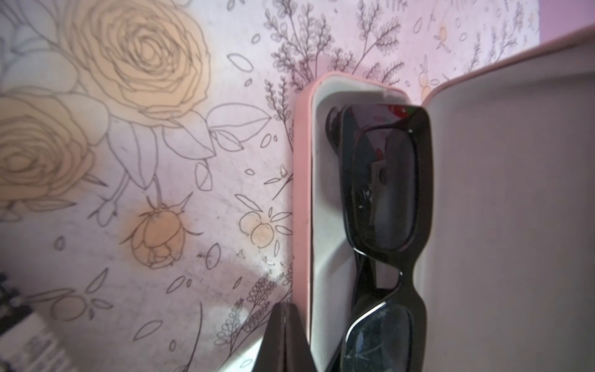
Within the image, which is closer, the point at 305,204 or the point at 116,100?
the point at 116,100

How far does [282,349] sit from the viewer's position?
0.068 metres

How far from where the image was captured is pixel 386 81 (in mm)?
120

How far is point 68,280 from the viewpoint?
0.202 ft

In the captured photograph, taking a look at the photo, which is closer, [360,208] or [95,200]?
[95,200]

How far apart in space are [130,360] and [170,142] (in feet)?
0.233

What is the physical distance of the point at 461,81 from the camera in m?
0.095

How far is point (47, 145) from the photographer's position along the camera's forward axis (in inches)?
2.26

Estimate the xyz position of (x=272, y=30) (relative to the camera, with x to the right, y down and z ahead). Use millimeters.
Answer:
(-8, -61, 84)

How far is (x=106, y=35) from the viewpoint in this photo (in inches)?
2.43

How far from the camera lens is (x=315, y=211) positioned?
9.5 centimetres

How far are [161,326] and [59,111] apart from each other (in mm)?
71

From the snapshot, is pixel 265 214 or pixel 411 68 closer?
pixel 265 214

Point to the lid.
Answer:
[514, 168]

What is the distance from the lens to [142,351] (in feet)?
0.237

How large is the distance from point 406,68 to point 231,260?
0.142 metres

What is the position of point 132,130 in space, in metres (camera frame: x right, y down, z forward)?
(-0.050, -0.018, 0.066)
